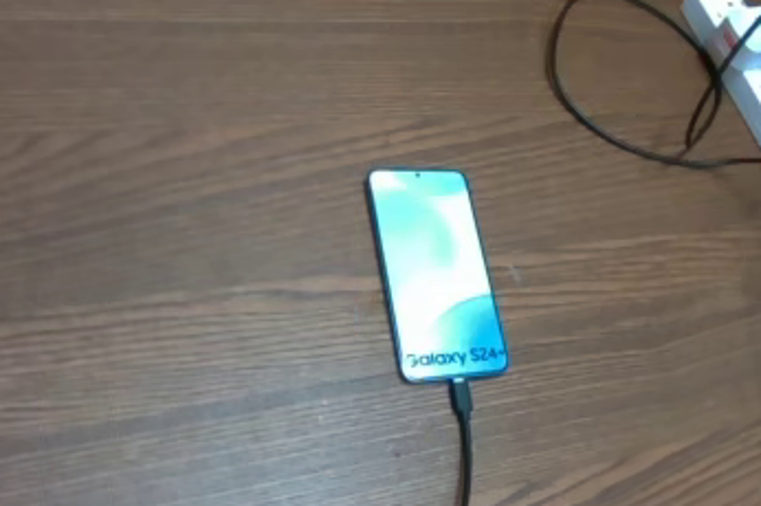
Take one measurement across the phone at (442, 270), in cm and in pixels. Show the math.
Actual size ≈ 7.5 cm
Opposite edges: (383, 282), (485, 263)
Apparent size = √((485 − 383)² + (282 − 263)²) = 104 px
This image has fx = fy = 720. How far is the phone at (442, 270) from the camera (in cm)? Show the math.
Distance from the camera = focal length × actual size / apparent size = 720 × 7.5 / 104 = 51.9 cm
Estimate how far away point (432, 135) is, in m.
0.542
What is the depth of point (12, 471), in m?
0.369
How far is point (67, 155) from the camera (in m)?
0.441
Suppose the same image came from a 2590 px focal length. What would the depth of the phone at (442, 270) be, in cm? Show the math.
Distance from the camera = focal length × actual size / apparent size = 2590 × 7.5 / 104 = 186.8 cm
